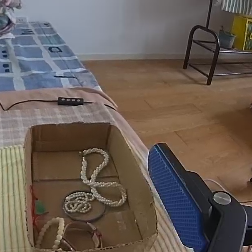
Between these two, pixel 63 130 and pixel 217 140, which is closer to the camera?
pixel 63 130

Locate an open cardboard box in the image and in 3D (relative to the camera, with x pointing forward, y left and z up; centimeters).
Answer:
(135, 170), at (42.2, -1.8, -7.4)

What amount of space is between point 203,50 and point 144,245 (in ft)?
7.083

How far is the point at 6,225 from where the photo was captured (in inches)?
13.23

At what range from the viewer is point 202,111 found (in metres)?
1.478

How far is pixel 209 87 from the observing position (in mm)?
1799

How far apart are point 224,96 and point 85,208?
1562 mm

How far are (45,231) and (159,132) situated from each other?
94.7 cm

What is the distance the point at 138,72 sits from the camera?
5.997 ft

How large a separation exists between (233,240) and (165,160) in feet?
0.161

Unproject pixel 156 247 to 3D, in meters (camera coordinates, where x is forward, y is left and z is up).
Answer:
(0.365, -0.056, -0.188)

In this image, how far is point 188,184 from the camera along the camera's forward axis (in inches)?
3.70

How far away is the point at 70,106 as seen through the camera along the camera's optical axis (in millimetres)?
658

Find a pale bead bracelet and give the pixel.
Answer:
(51, 231)

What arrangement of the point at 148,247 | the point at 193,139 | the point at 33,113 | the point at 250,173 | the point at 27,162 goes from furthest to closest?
the point at 193,139 > the point at 250,173 > the point at 33,113 > the point at 27,162 > the point at 148,247

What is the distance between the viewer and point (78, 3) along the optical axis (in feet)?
5.319

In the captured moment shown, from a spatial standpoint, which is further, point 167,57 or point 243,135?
point 167,57

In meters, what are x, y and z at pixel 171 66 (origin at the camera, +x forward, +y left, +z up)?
(2.035, -0.376, 0.462)

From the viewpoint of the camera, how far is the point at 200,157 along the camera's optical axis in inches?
44.21

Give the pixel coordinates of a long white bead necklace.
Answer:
(121, 193)
